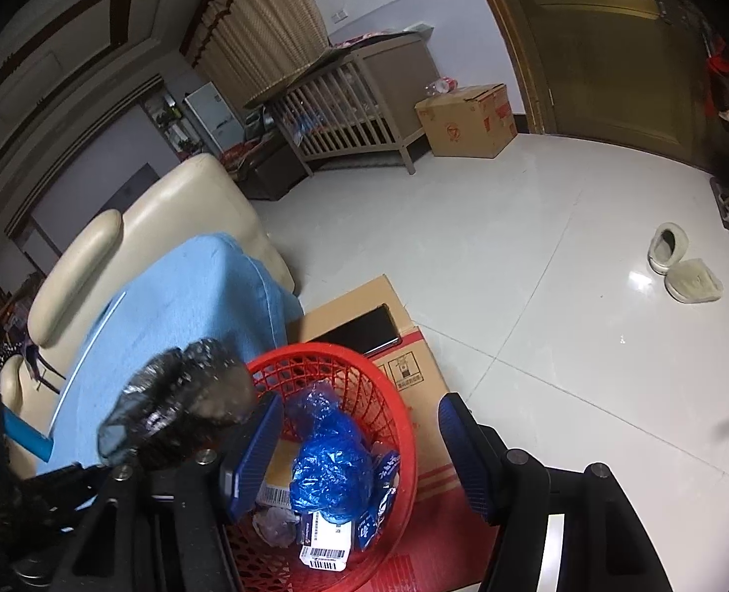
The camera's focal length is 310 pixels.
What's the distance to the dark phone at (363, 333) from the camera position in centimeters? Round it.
43 cm

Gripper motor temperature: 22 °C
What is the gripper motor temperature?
The gripper motor temperature is 22 °C.

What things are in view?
Basket, plastic bags, phone, cardboard boxes, sofa, crib, shoes, door

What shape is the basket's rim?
Round

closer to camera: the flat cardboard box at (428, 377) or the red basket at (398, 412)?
The red basket

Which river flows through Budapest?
The Danube flows through Budapest.

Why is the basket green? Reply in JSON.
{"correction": "The basket is not green; it is red."}

